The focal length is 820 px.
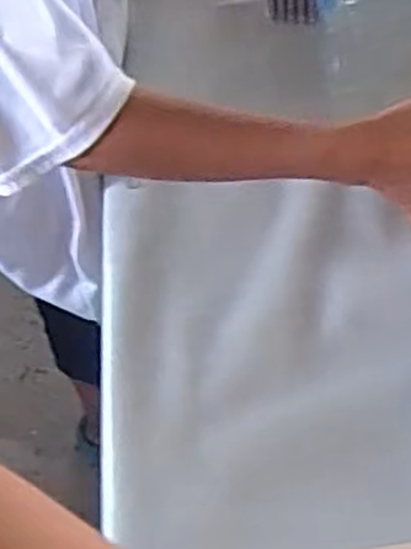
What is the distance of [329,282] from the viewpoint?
675 mm

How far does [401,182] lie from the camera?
590 millimetres

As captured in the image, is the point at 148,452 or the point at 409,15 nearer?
the point at 148,452

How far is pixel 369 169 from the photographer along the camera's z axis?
586mm

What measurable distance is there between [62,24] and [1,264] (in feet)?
1.24

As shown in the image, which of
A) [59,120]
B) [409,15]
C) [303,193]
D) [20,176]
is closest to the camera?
[59,120]

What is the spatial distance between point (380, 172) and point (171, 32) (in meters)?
0.44

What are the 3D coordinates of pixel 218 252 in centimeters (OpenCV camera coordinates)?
(1.2, -1.8, 72.8)

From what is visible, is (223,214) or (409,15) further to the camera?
(409,15)

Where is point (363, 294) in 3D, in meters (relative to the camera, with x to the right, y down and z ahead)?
(0.130, 0.017, 0.663)

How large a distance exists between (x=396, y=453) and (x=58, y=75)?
1.189ft

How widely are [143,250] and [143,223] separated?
28 mm

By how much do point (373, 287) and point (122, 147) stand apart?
0.758 ft

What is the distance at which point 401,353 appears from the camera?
630 millimetres

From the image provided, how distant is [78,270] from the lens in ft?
2.97

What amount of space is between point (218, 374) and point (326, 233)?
0.523 feet

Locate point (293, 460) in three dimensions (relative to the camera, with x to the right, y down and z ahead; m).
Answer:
(0.067, 0.142, 0.610)

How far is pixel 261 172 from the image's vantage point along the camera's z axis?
60.7 centimetres

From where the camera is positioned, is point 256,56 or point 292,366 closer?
point 292,366

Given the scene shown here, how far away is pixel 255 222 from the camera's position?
73.3 cm

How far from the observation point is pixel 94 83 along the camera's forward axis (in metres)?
0.57

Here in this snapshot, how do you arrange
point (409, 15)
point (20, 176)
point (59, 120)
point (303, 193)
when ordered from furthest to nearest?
1. point (409, 15)
2. point (303, 193)
3. point (20, 176)
4. point (59, 120)

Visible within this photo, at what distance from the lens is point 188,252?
0.74 metres
